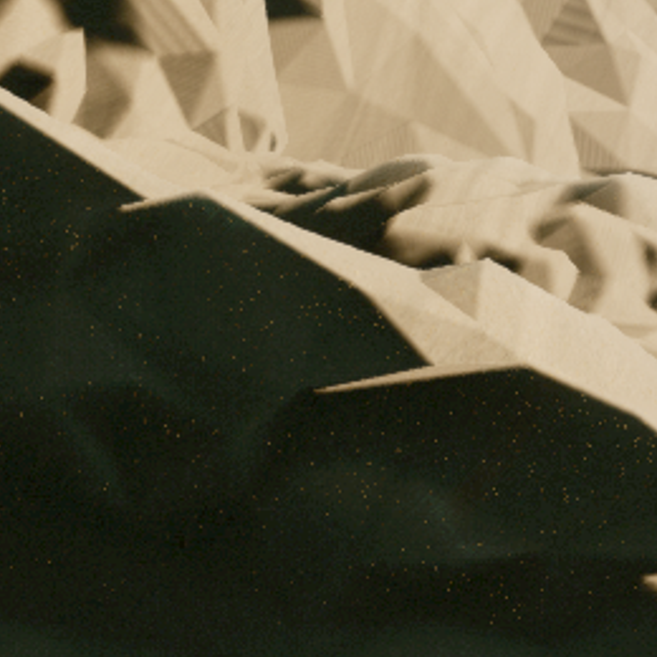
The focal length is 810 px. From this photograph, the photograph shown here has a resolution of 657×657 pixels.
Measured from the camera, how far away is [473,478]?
2.99 m

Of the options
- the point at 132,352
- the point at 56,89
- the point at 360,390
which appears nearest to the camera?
the point at 360,390

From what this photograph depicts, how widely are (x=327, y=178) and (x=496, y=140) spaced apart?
768 cm

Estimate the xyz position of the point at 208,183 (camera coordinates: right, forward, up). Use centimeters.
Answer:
(-150, 998, 172)

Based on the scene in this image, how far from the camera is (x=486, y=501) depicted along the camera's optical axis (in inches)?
120

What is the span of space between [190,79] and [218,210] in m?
7.90

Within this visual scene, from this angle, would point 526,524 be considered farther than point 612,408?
Yes

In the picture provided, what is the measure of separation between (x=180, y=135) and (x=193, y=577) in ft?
26.0

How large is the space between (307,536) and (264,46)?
30.7 feet

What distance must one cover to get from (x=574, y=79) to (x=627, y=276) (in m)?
13.0

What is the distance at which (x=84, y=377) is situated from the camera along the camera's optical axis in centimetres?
317

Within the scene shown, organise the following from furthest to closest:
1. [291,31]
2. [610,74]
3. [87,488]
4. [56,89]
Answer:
[610,74]
[291,31]
[56,89]
[87,488]

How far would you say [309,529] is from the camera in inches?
124

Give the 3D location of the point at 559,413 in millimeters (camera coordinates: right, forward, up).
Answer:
(794, 2869, -310)

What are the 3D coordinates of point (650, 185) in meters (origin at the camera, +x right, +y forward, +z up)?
(3.26, 8.76, 1.40)

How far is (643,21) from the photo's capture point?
68.9ft

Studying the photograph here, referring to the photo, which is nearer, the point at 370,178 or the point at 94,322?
the point at 94,322

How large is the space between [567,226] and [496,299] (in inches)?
201

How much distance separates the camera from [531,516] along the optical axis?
122 inches

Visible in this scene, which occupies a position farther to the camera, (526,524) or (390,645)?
(390,645)

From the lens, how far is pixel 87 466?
3259 mm

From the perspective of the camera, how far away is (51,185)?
2.70 m

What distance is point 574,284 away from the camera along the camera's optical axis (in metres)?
7.89
